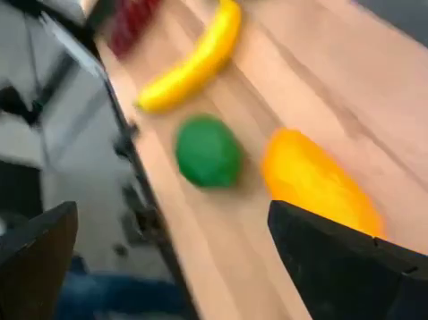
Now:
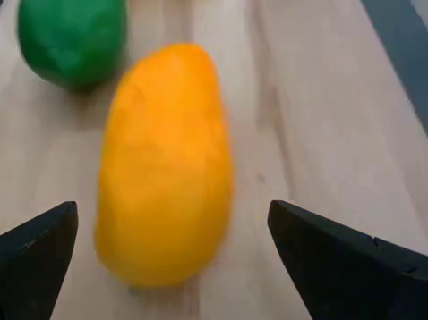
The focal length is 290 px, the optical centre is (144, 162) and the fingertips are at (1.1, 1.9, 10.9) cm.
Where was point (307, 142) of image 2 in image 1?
[393, 131]
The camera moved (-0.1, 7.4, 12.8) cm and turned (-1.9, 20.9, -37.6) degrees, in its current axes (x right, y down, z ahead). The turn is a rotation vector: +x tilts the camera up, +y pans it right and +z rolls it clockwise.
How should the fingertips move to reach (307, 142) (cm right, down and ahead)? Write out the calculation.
Match in image 1: (393, 131)
Lens distortion: small
With the camera's turn undone = (393, 131) rotated by (1.9, -20.9, 37.6) degrees = (231, 227)
Shift in y = 227 - 142 = 85 px
Pixels from centre = 227 - 162 = 65 px
Depth = (focal length * move down - pixels from centre * move ahead) / shift = (290 * 7.4 - 65 * 12.8) / 85 = (2146 - 832) / 85 = 1314 / 85 = 15.5 cm
Right of the camera = (x - centre x) * depth / focal length = (307 - 144) * 15.5 / 290 = 8.7 cm
Down from the camera = (y - centre y) * depth / focal length = (142 - 162) * 15.5 / 290 = -1.1 cm
From the fingertips = (right, down, depth) - fingertips = (8.7, -1.1, 15.5) - (1.1, 1.9, 10.9) = (7.6, -3.0, 4.6) cm
Would the fingertips close on that exact spot? no
